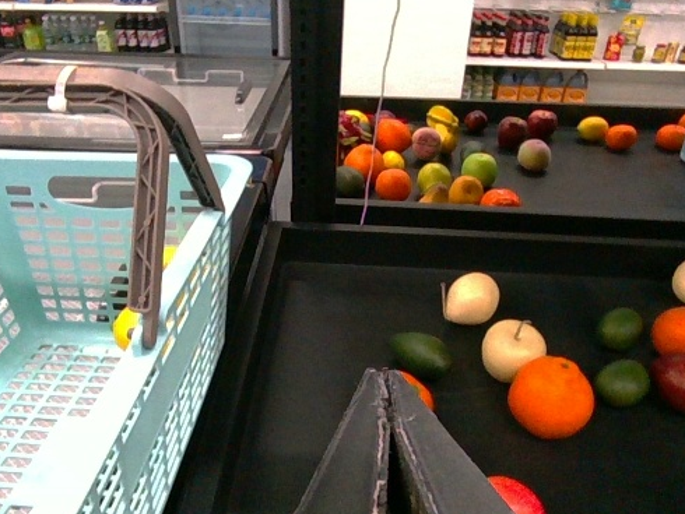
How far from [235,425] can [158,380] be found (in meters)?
0.287

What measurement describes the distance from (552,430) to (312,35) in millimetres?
637

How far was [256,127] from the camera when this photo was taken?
117.9 centimetres

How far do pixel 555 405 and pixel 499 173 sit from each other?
88.3 cm

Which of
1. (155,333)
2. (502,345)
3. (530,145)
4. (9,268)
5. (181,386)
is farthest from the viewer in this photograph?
(530,145)

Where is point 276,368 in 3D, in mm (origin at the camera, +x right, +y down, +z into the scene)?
(-92, 153, 761)

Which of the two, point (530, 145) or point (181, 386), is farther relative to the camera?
point (530, 145)

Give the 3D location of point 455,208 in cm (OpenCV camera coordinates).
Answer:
(21.0, -9.0, 105.2)

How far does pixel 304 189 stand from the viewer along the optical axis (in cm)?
97.8

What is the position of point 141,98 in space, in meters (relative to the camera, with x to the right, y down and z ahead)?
(-0.101, -0.080, 0.280)

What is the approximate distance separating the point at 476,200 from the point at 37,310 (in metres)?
0.880

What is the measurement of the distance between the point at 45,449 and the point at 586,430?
0.598 m

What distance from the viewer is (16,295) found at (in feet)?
1.776

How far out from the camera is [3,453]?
0.434 meters

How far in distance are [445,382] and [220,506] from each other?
347 millimetres

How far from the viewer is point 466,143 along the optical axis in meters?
1.496

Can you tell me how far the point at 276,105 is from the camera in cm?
134.4

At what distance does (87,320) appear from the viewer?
0.561 metres

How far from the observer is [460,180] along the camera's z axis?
3.969 feet

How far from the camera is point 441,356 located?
729 mm

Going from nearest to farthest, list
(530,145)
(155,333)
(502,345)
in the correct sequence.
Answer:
(155,333)
(502,345)
(530,145)

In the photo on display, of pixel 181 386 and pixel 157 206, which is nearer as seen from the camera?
pixel 157 206
